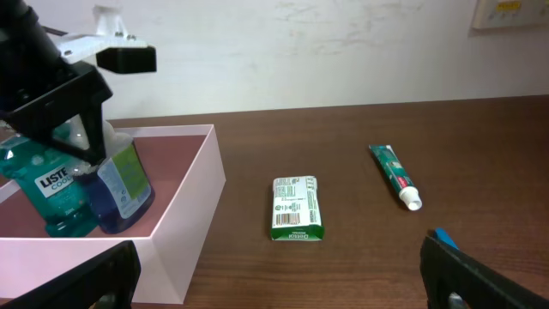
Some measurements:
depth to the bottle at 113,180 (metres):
0.31
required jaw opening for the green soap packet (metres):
0.05
